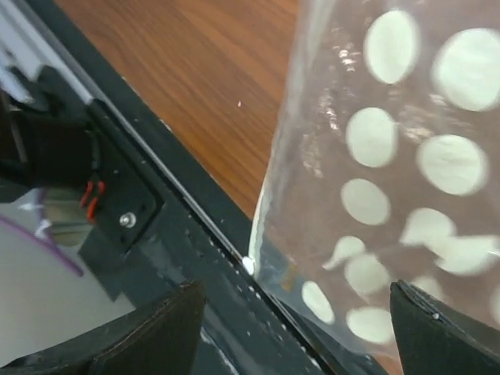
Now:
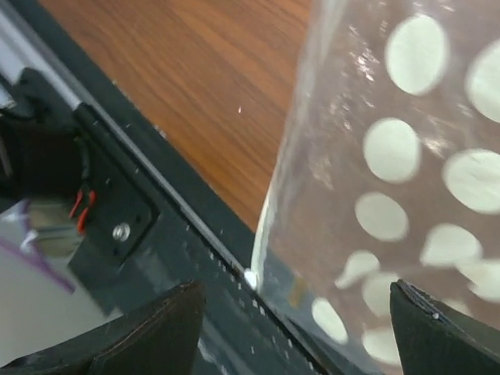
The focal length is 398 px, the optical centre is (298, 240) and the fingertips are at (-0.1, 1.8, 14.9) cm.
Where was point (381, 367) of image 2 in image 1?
[366, 347]
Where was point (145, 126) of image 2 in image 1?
[153, 120]
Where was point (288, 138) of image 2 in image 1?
[282, 129]
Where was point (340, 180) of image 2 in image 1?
[328, 168]
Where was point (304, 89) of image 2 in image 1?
[296, 82]
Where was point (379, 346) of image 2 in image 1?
[363, 326]
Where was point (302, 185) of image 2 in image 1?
[295, 174]
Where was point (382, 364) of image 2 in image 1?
[367, 343]
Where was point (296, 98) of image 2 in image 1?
[289, 91]
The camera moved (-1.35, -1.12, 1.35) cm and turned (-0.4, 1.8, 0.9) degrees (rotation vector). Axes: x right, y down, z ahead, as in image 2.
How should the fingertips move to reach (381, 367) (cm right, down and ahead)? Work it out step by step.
In image 1: (366, 347)
Lens distortion: small
Corrected for the turn = (366, 347) rotated by (0.4, -1.8, -0.9) degrees = (355, 343)
Disparity in x = 355 - 381 = -26 px
Pixels from centre = 355 - 298 = 57 px
Depth = (focal length * move right - pixels from centre * move ahead) / disparity = (398 * (-1.35) - 57 * 1.35) / (-26) = (-537.3 - 76.95) / (-26) = -614.25 / (-26) = 23.6 cm
Right of the camera = (x - centre x) * depth / focal length = (381 - 298) * 23.6 / 398 = 4.9 cm
Down from the camera = (y - centre y) * depth / focal length = (367 - 240) * 23.6 / 398 = 7.5 cm
From the fingertips = (right, down, depth) - fingertips = (4.9, 7.5, 23.6) - (-0.1, 1.8, 14.9) = (5.0, 5.7, 8.7) cm
Is that point where the fingertips would close? no
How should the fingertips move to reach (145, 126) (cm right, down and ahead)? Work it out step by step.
In image 1: (153, 120)
Lens distortion: small
Corrected for the turn = (153, 120) rotated by (0.4, -1.8, -0.9) degrees = (136, 118)
Disparity in x = 136 - 145 = -9 px, too small to triangulate
Depth by eye ~ 32.7 cm
Right of the camera = (x - centre x) * depth / focal length = (145 - 298) * 32.7 / 398 = -12.6 cm
Down from the camera = (y - centre y) * depth / focal length = (126 - 240) * 32.7 / 398 = -9.4 cm
From the fingertips = (right, down, depth) - fingertips = (-12.6, -9.4, 32.7) - (-0.1, 1.8, 14.9) = (-12.5, -11.2, 17.8) cm
Is that point where the fingertips would close? no
